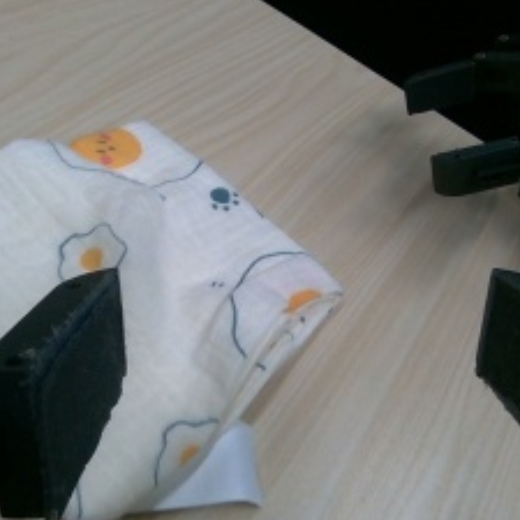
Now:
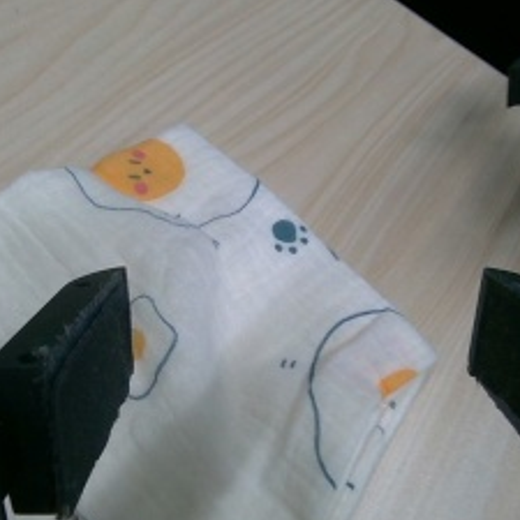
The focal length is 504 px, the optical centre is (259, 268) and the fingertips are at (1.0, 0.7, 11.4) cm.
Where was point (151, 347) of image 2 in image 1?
[107, 258]
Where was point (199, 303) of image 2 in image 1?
[147, 231]
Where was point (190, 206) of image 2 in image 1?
[145, 174]
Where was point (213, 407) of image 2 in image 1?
[156, 305]
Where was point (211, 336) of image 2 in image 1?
[155, 257]
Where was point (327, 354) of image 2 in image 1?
[248, 278]
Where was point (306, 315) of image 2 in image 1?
[234, 252]
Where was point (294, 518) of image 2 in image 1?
[214, 382]
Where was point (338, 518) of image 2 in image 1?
[251, 387]
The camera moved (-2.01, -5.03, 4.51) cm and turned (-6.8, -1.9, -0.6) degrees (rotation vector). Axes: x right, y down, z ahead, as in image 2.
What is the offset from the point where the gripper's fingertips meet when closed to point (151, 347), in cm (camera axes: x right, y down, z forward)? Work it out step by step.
In image 1: (107, 258)
Lens distortion: small
Without the rotation = (107, 258) rotated by (6.8, 1.9, 0.6) degrees = (124, 197)
Disparity in y = 197 - 347 = -150 px
Pixels from centre = 197 - 268 = -71 px
Depth = (focal length * move down - pixels from centre * move ahead) / disparity = (504 * (-5.03) - (-71) * 4.51) / (-150) = (-2535.12 - (-320.21)) / (-150) = -2214.91 / (-150) = 14.8 cm
Right of the camera = (x - centre x) * depth / focal length = (151 - 259) * 14.8 / 504 = -3.2 cm
Down from the camera = (y - centre y) * depth / focal length = (347 - 268) * 14.8 / 504 = 2.3 cm
From the fingertips = (right, down, depth) - fingertips = (-3.2, 2.3, 14.8) - (1.0, 0.7, 11.4) = (-4.2, 1.6, 3.4) cm
Between the fingers? no
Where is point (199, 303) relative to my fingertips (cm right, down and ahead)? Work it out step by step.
In image 1: (147, 231)
Lens distortion: small
Without the rotation = (147, 231) rotated by (6.8, 1.9, 0.6) degrees = (163, 169)
Disparity in y = 169 - 303 = -134 px
Pixels from centre = 169 - 268 = -99 px
Depth = (focal length * move down - pixels from centre * move ahead) / disparity = (504 * (-5.03) - (-99) * 4.51) / (-134) = (-2535.12 - (-446.49)) / (-134) = -2088.63 / (-134) = 15.6 cm
Right of the camera = (x - centre x) * depth / focal length = (199 - 259) * 15.6 / 504 = -1.9 cm
Down from the camera = (y - centre y) * depth / focal length = (303 - 268) * 15.6 / 504 = 1.1 cm
From the fingertips = (right, down, depth) - fingertips = (-1.9, 1.1, 15.6) - (1.0, 0.7, 11.4) = (-2.9, 0.4, 4.2) cm
Between the fingers? no
